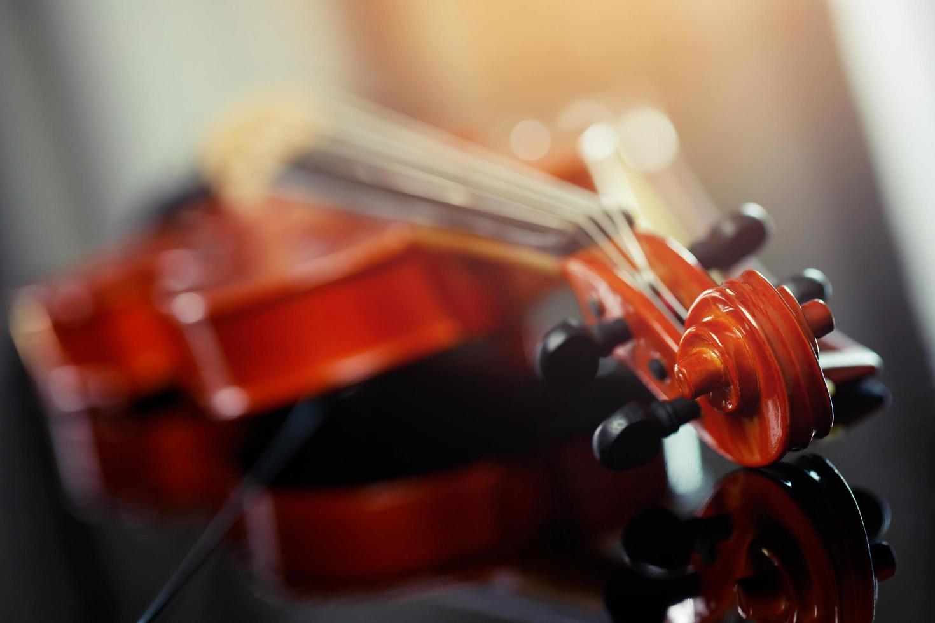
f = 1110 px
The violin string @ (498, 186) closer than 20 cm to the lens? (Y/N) N.
